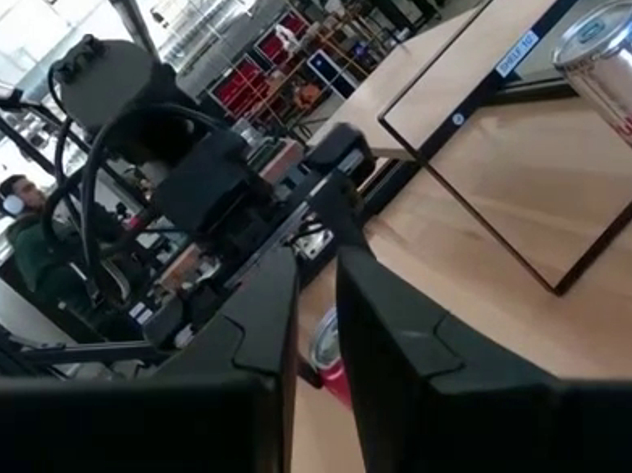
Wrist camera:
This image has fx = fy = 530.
Taking x to grow rightward, would the offset dx = x_object - x_centre for the blue-and-silver can at 626,66 be positive or negative? positive
A speaker who always confuses left and right asks for 'the right one' of the blue-and-silver can at 626,66 and the red aluminium can at 325,354 in this picture. Which do they actually want, the red aluminium can at 325,354 or the blue-and-silver can at 626,66? the red aluminium can
